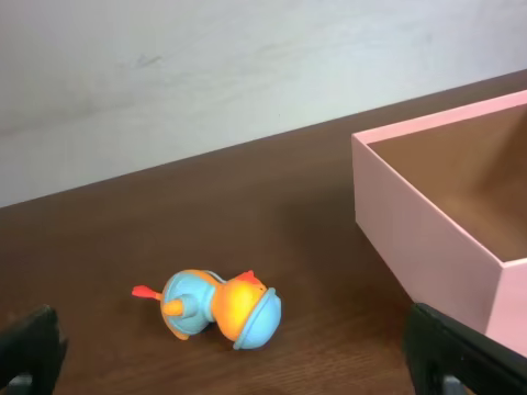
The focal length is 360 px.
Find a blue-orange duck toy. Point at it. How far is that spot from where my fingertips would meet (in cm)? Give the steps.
Where the fingertips would meet: pixel (233, 324), depth ≈ 9.5 cm
Blue-orange duck toy: pixel (202, 300), depth ≈ 27.7 cm
Ahead = object depth - fingertip depth = 27.7 - 9.5 = 18.2 cm
Right of the fingertips ≈ -2.6 cm
Down from the fingertips ≈ 4.5 cm
Distance = sqrt(ahead^2 + right^2 + down^2) = sqrt(18.2^2 + (-2.6)^2 + 4.5^2) = 18.9 cm
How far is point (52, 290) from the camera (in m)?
0.400
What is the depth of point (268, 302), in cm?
26.6
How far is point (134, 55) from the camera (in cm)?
54.2
